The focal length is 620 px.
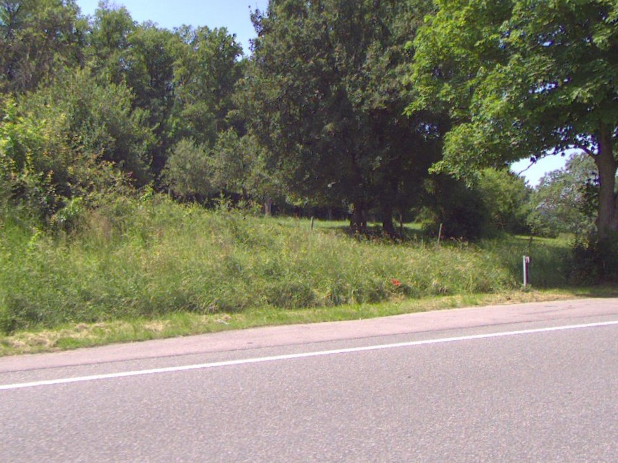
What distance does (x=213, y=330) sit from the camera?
880cm

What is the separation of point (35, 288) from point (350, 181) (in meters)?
23.0

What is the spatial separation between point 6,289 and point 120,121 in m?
21.5

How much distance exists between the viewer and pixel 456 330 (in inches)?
382

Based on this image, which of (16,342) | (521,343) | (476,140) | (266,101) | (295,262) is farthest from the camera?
(266,101)

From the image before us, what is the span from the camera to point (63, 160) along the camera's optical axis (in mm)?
15036

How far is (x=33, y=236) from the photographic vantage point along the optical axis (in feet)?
38.0

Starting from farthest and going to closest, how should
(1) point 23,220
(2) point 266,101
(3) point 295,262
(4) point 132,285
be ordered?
1. (2) point 266,101
2. (3) point 295,262
3. (1) point 23,220
4. (4) point 132,285

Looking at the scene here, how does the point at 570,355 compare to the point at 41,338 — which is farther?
the point at 570,355

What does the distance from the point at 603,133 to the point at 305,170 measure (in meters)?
11.8

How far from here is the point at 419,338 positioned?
8.91 meters

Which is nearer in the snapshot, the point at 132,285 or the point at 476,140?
the point at 132,285

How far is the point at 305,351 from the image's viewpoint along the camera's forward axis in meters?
7.56

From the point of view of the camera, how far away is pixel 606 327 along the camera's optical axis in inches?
431

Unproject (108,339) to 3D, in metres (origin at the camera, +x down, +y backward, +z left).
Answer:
(1.36, -7.79, 2.59)

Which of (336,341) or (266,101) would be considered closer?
(336,341)

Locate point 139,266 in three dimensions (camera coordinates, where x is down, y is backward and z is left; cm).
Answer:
(71, -1249, 350)

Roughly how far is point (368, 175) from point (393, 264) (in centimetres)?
1461

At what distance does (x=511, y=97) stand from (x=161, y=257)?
11258 millimetres

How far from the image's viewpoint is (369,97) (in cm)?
3156

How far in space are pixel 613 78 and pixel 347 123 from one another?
12774 millimetres

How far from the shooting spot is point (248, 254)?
14952 mm

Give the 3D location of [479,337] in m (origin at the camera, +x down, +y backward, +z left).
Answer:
(1.41, -9.23, -2.30)
